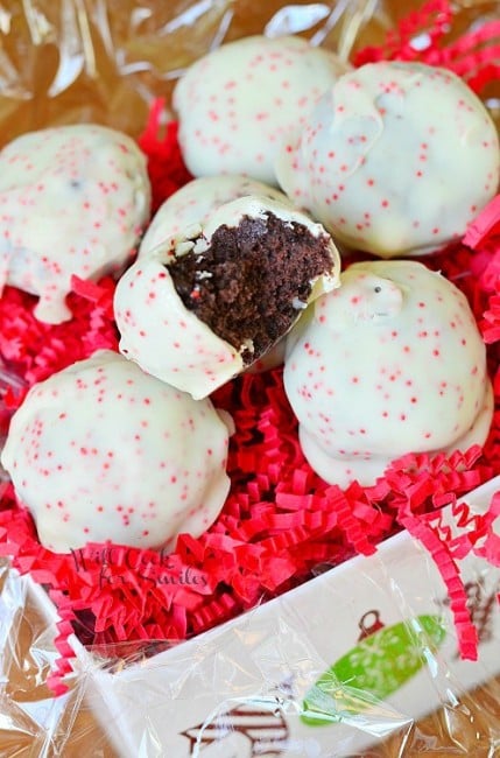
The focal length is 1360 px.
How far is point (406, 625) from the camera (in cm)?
24.3
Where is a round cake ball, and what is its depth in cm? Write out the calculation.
Location: (387, 372)
Opposite edges: (324, 477), (443, 276)
Apparent span = √((443 - 324)² + (477 - 276)²) = 234 px
Physical span ≈ 4.2 cm
Depth = focal length · physical span / apparent span = 1360 · 4.2 / 234 = 24.4 cm
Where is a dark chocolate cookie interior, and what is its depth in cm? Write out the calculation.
Location: (252, 280)
Opposite edges: (194, 311), (328, 238)
Apparent span = √((328 - 194)² + (311 - 238)²) = 153 px
Physical span ≈ 2.6 cm
Depth = focal length · physical span / apparent span = 1360 · 2.6 / 153 = 23.1 cm
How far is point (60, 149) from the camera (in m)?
0.288
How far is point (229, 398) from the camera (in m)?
0.277
